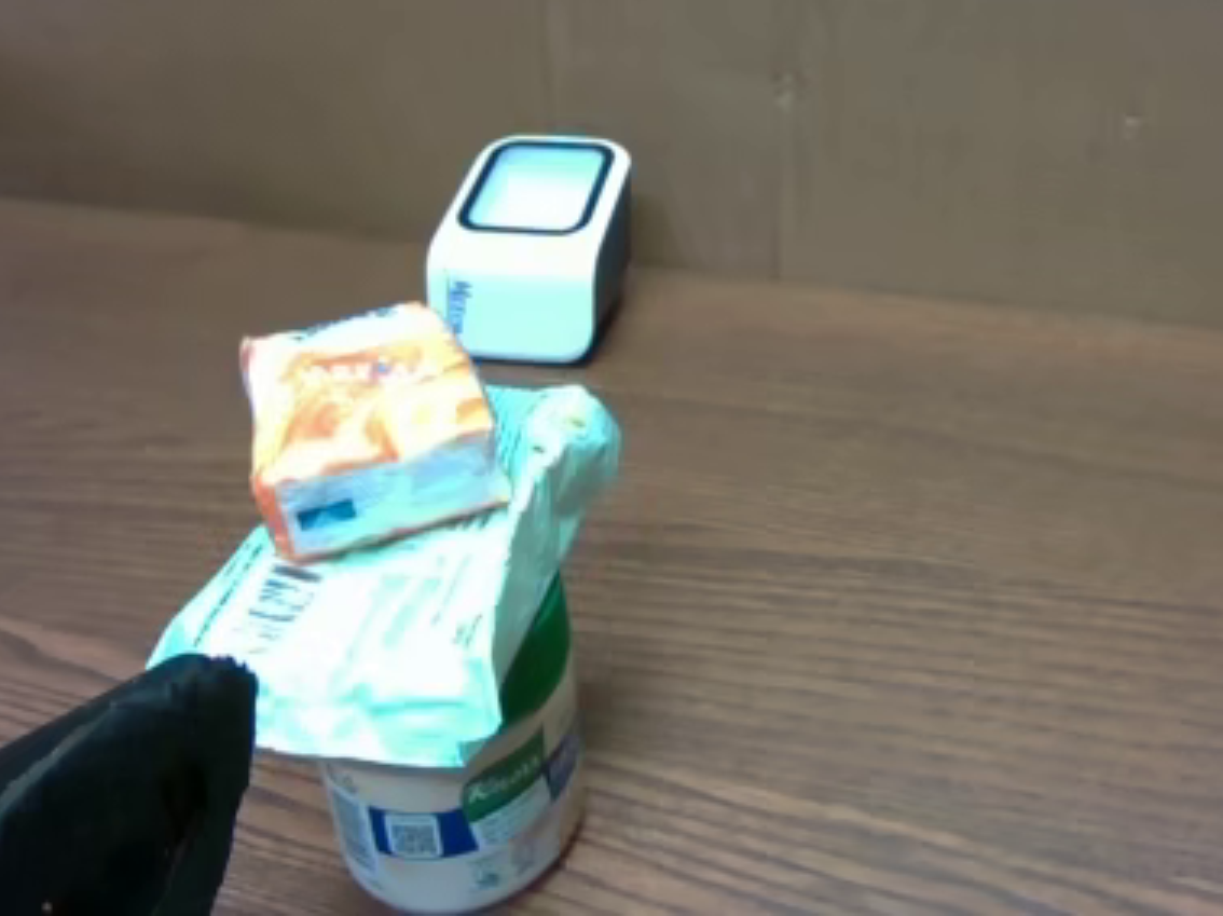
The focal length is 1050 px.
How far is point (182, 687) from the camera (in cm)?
8.6
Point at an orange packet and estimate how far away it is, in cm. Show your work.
Position in the image: (373, 464)
Endpoints: (255, 454), (486, 404)
Size in the image = √((486 - 255)² + (454 - 404)²) = 236 px
True size ≈ 5.1 cm
Distance = focal length × true size / size in the image = 1050 × 5.1 / 236 = 22.7 cm
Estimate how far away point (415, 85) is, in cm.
67.9
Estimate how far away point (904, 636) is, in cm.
36.9
